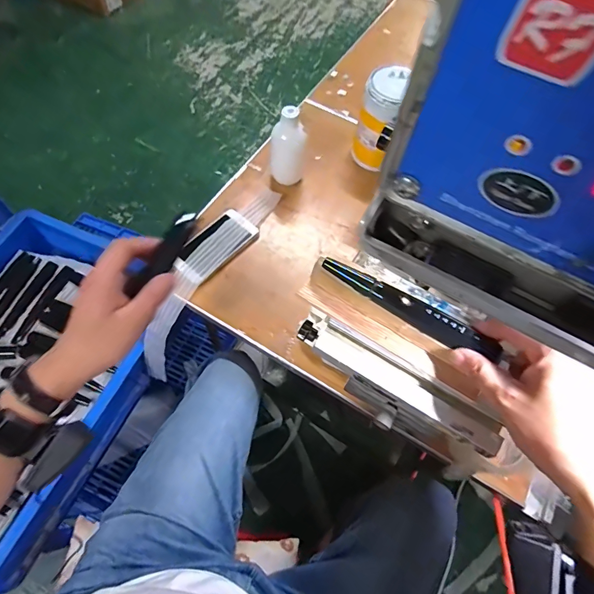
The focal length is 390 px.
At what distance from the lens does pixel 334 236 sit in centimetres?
71.5

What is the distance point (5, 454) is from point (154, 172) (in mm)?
1543

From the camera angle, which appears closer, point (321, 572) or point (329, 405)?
point (321, 572)

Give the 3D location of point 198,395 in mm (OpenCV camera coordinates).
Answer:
(-156, 156, 603)

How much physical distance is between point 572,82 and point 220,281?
23.49 inches

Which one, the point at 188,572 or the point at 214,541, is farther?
the point at 214,541

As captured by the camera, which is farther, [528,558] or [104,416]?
[104,416]

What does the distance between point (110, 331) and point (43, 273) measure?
53.6 cm

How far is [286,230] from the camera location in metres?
0.72

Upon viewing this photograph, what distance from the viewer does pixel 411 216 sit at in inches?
7.19

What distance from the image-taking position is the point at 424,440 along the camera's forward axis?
56.3 centimetres

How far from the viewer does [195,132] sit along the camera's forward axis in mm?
1820

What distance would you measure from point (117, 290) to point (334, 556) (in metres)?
0.51

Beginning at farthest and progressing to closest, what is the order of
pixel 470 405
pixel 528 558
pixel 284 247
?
pixel 284 247
pixel 470 405
pixel 528 558

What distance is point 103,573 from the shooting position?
1.547ft

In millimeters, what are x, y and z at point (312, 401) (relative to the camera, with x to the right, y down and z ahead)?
(49, 331, 1214)

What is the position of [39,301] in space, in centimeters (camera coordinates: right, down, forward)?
(-49.6, 0.9, 73.0)

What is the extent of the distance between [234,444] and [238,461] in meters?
0.03

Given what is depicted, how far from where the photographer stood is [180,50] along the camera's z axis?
2.02 meters

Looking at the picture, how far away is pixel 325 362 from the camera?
61.3 cm

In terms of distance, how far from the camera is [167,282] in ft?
1.30

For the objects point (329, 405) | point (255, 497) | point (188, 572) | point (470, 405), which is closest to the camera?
point (470, 405)

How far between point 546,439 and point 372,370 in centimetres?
15.1
